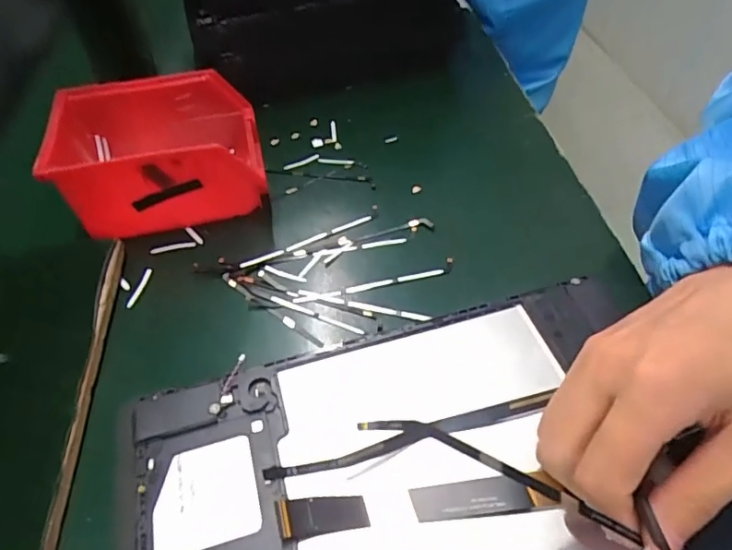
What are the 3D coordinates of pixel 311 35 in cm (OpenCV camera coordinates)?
(-5.3, -23.0, 50.0)

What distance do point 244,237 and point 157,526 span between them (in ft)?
0.754

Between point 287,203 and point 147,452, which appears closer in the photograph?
point 147,452

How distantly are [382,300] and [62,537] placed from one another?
214 millimetres

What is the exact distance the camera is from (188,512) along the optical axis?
211mm

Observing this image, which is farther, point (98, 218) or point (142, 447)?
point (98, 218)

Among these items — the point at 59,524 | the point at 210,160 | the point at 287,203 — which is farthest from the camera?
the point at 287,203

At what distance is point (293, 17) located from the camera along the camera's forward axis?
47.8cm

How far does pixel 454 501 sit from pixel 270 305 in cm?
18.2

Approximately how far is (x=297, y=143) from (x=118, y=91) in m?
0.148

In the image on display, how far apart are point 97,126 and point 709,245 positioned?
1.410 feet

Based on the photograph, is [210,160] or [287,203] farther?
[287,203]

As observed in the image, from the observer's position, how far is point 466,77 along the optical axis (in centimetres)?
52.1

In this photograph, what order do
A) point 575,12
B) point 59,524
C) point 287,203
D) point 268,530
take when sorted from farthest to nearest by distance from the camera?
point 575,12, point 287,203, point 59,524, point 268,530

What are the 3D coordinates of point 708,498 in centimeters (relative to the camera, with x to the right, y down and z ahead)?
(11.7, 7.6, 17.8)

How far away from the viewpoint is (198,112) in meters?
0.426

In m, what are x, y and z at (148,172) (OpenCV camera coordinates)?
(-0.147, -0.070, 0.352)

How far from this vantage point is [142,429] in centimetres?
23.1

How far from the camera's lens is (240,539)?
202 mm

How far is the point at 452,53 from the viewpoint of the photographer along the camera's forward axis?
515 mm

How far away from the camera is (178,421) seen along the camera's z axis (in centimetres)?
23.3

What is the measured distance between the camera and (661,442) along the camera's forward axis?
0.171 meters

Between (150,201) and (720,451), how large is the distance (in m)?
0.355
